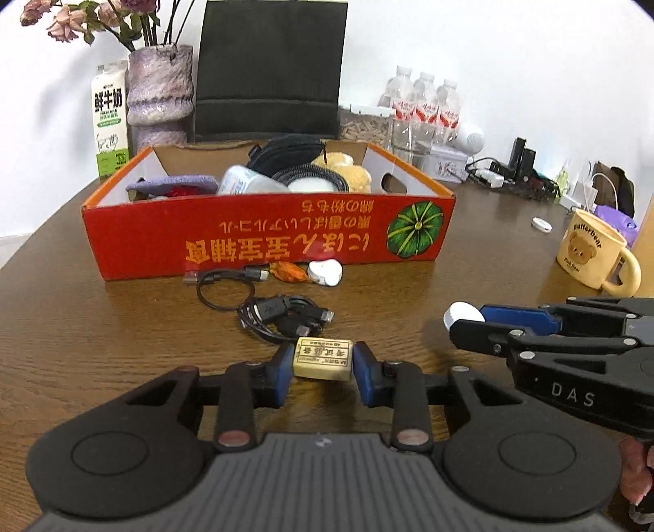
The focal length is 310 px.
Q: How far back from the lens is the spot at (287, 166)?
a. 10 cm
b. 17 cm
c. 32 cm
A: c. 32 cm
Q: How far back from the lens is the spot at (272, 381)?
a. 5 cm
b. 10 cm
A: b. 10 cm
Q: How far back from the lens is the spot at (290, 122)?
a. 29 cm
b. 50 cm
A: b. 50 cm
Q: How far back from the lens is the spot at (328, 253)?
a. 27 cm
b. 16 cm
c. 45 cm
d. 9 cm
A: a. 27 cm
Q: How far back from the lens is the spot at (79, 203)?
a. 15 cm
b. 10 cm
c. 37 cm
d. 23 cm
A: c. 37 cm
Q: How far back from the lens is the spot at (477, 201)?
a. 73 cm
b. 105 cm
c. 51 cm
d. 35 cm
A: c. 51 cm
Q: Find the depth of the spot at (119, 270).
a. 22 cm
b. 46 cm
A: a. 22 cm
Q: Find the real distance, not the image one, between the spot at (328, 253) and the spot at (477, 201).
a. 60 cm
b. 25 cm
c. 16 cm
d. 39 cm
A: d. 39 cm
